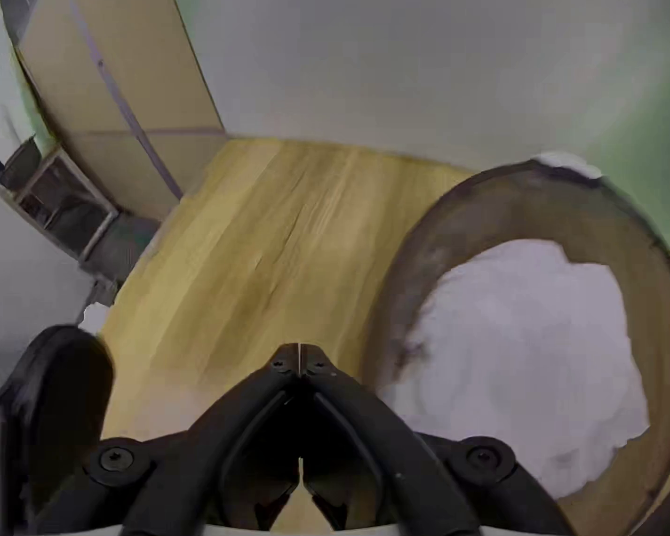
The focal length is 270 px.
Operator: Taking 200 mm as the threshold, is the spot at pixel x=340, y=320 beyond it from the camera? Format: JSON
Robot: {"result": true}
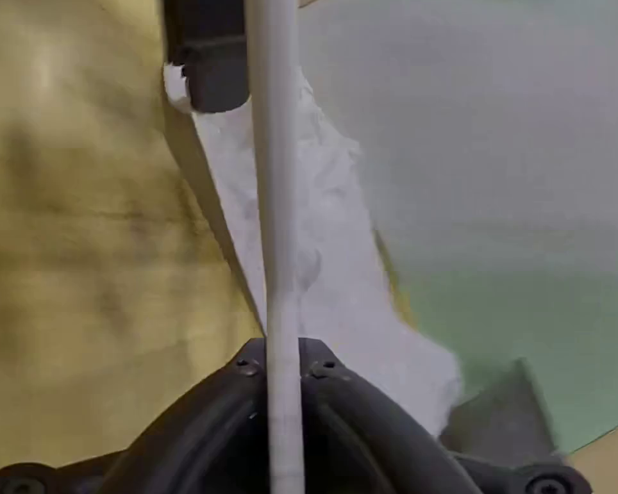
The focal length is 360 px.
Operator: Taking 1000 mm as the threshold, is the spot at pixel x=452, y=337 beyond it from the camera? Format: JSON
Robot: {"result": false}
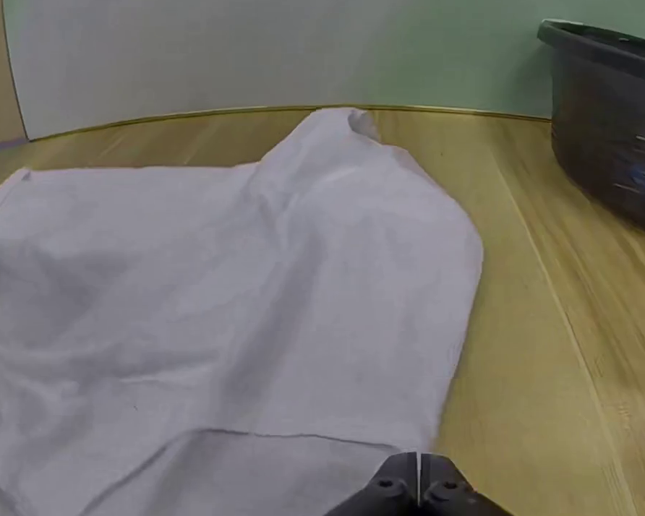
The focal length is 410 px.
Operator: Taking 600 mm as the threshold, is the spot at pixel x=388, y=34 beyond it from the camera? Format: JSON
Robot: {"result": false}
